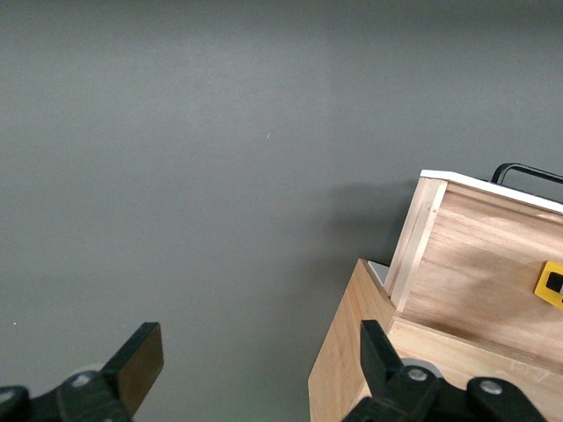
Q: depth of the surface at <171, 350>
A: 0.633 m
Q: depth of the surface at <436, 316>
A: 0.465 m
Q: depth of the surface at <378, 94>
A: 0.525 m
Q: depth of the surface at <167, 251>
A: 0.591 m
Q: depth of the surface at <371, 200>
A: 0.563 m
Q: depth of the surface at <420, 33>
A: 0.505 m
